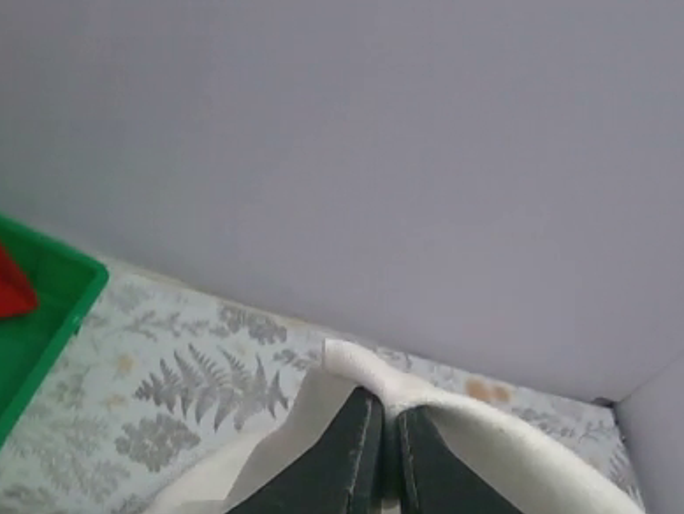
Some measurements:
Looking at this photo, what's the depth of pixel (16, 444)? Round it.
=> 0.56 m
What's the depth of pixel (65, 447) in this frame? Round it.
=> 0.57 m
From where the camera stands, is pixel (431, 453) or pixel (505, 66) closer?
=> pixel (431, 453)
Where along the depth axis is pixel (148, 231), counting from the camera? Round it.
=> 0.72 m
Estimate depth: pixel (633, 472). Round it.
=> 0.94 m
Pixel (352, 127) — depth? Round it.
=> 0.64 m
